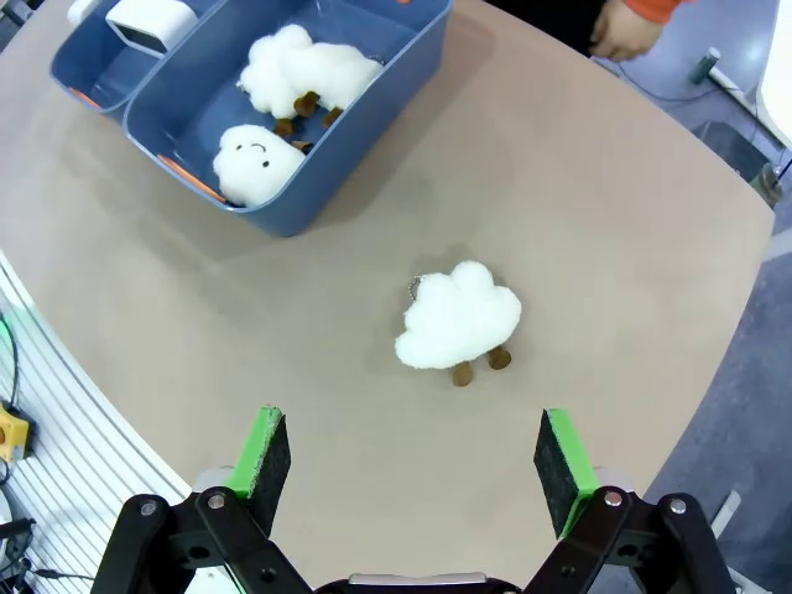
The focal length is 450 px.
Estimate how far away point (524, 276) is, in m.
0.383
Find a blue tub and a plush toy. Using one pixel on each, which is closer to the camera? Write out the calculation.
Blue tub: at (188, 102), depth: about 39.9 cm
Plush toy: at (460, 318), depth: about 34.5 cm
Compare the depths: 34.5 < 39.9
Closer to the camera: plush toy
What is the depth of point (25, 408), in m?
0.551
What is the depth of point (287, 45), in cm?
36.9
